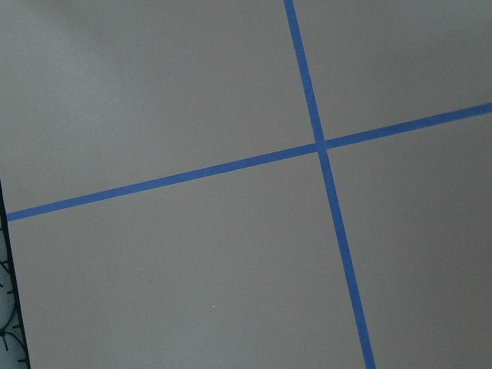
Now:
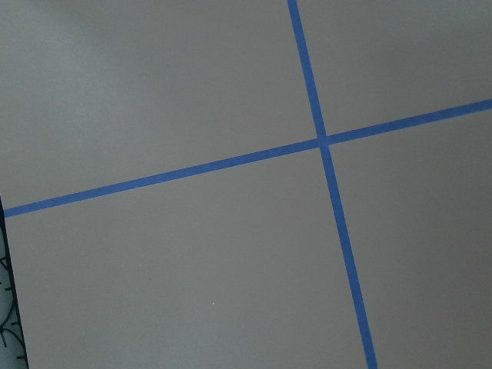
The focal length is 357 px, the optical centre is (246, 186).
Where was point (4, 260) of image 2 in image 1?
[6, 263]
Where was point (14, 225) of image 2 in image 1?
[16, 229]
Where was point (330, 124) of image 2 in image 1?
[328, 129]
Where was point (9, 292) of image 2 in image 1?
[11, 295]
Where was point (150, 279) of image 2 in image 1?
[150, 282]
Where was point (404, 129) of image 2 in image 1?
[401, 134]
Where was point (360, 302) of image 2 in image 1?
[359, 305]
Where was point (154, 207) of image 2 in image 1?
[154, 211]
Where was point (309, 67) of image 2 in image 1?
[307, 73]
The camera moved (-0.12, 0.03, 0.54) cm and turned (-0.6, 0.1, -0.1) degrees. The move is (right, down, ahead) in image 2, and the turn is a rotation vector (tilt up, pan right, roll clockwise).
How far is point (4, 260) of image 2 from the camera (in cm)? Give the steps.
In image 1: (6, 263)
Lens distortion: small
Corrected for the turn = (6, 263) rotated by (0.6, -0.1, 0.1) degrees = (5, 259)
Parallax in x = 5 - 4 = 1 px, too small to triangulate
Estimated depth ≈ 43.3 cm
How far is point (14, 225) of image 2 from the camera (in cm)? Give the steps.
In image 1: (16, 229)
Lens distortion: small
Corrected for the turn = (16, 229) rotated by (0.6, -0.1, 0.1) degrees = (15, 225)
Parallax in x = 15 - 14 = 1 px, too small to triangulate
Estimated depth ≈ 43.4 cm
